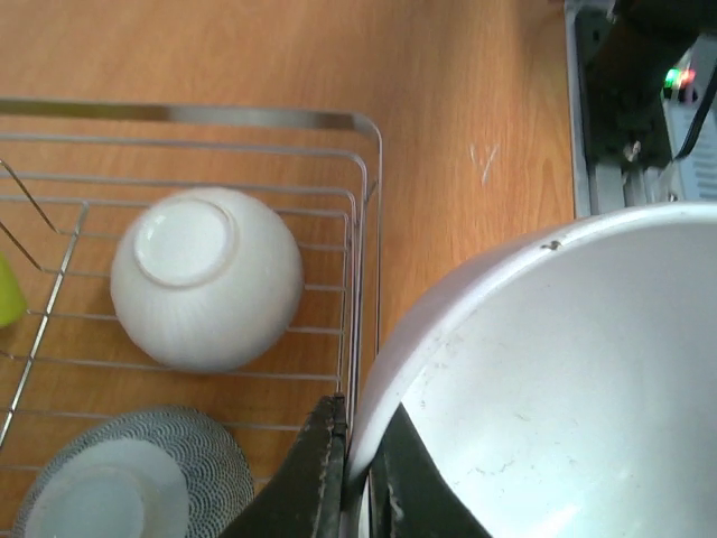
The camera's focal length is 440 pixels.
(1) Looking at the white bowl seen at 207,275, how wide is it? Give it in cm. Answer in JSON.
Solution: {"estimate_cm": 10.8}
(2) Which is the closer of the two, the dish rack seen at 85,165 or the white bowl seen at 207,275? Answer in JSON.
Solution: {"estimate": "white bowl"}
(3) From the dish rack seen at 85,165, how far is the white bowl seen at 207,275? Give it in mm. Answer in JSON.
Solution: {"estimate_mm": 220}
